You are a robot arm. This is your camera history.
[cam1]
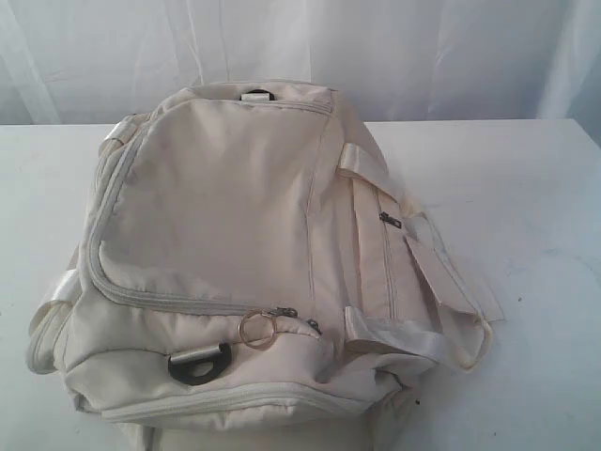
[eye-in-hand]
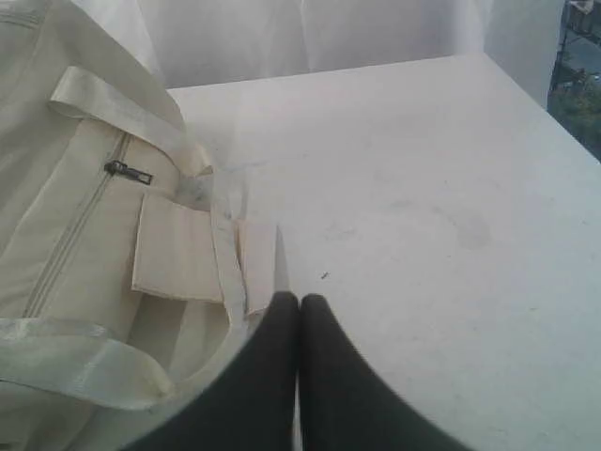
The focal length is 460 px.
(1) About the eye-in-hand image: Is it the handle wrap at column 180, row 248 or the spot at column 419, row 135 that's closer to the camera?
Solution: Of the handle wrap at column 180, row 248 and the spot at column 419, row 135, the camera is closer to the handle wrap at column 180, row 248.
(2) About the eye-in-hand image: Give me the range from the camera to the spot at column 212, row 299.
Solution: The distance from the camera to the spot at column 212, row 299 is 32.3 centimeters.
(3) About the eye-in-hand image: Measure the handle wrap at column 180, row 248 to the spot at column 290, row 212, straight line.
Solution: The handle wrap at column 180, row 248 and the spot at column 290, row 212 are 12.3 centimeters apart.
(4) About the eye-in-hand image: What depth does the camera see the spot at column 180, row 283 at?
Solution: The distance between the lens and the spot at column 180, row 283 is 31.9 centimeters.
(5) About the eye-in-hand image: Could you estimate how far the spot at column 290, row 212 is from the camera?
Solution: Looking through the camera, the spot at column 290, row 212 is about 43.5 centimeters away.
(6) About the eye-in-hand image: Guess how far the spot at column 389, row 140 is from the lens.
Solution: The camera sees the spot at column 389, row 140 at a depth of 52.1 centimeters.
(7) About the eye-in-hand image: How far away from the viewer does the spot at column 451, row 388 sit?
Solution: In camera coordinates, the spot at column 451, row 388 has a depth of 27.5 centimeters.
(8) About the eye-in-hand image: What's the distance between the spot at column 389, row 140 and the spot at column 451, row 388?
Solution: A string stretched from the spot at column 389, row 140 to the spot at column 451, row 388 would measure 30.5 centimeters.
